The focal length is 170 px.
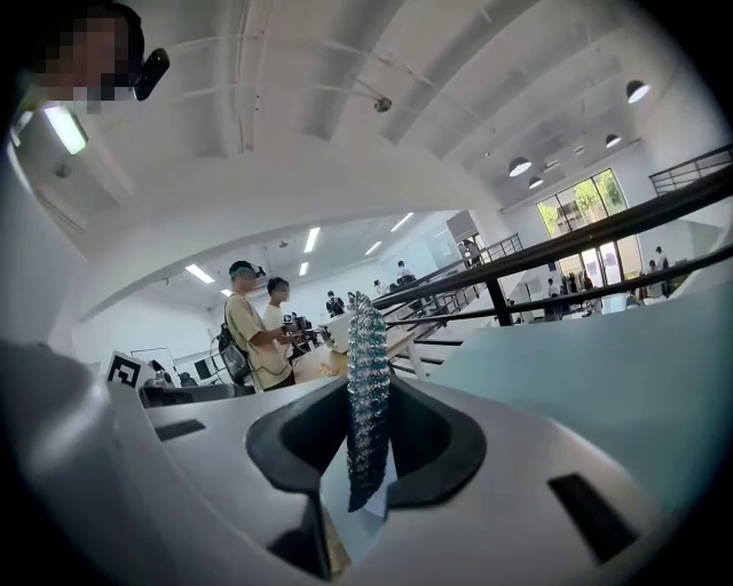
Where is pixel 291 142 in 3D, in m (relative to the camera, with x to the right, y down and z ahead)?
(-1.161, -2.239, 1.977)

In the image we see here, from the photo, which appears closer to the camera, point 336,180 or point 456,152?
point 336,180

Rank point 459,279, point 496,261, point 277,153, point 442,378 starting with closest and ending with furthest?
1. point 442,378
2. point 496,261
3. point 459,279
4. point 277,153

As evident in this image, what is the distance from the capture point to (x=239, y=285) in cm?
112.8

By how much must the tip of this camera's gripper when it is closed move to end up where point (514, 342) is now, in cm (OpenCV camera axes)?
(50.7, 12.3, 36.9)

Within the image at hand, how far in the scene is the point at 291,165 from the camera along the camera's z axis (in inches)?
76.31

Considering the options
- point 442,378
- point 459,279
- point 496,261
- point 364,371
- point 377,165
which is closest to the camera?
point 364,371

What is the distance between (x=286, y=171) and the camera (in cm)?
189.7

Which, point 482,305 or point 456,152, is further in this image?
point 456,152

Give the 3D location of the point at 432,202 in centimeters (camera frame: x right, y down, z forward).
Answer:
(128.5, -182.2, 316.1)

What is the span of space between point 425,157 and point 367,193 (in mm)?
2371

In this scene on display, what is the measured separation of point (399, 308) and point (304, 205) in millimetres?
1854

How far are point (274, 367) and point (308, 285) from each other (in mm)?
5070

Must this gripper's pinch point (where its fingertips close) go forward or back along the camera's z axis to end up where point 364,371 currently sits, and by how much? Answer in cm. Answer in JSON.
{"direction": "back", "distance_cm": 3.1}

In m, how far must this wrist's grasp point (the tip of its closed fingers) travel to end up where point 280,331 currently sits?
1.251

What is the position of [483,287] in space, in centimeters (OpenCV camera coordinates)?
(278.5, -9.1, 373.9)

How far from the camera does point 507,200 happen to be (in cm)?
472.1

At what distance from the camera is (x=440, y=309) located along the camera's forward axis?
2719 mm

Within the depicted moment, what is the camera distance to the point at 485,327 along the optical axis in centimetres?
69.3

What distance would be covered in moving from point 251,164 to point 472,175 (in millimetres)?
5753

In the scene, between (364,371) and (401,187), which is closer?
(364,371)

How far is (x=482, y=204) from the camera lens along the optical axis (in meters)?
4.351

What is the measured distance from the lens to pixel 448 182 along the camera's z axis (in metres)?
3.572

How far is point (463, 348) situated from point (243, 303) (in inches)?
52.55

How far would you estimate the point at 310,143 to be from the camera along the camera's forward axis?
2.123 meters

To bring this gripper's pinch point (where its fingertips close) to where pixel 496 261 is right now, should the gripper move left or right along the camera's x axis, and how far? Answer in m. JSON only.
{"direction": "right", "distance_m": 0.572}

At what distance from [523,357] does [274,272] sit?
6.257 meters
